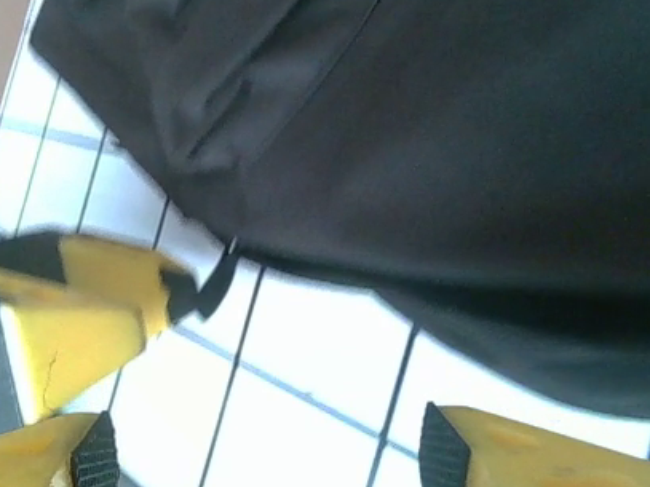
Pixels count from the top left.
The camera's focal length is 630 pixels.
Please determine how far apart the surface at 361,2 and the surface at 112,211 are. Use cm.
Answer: My estimate is 30 centimeters.
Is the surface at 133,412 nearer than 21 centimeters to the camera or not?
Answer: No
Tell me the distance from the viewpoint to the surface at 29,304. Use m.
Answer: Its depth is about 0.17 meters.
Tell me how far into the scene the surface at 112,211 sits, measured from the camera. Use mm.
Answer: Looks like 452 millimeters.
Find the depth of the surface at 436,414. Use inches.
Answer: 4 inches.
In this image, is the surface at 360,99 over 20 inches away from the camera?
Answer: No
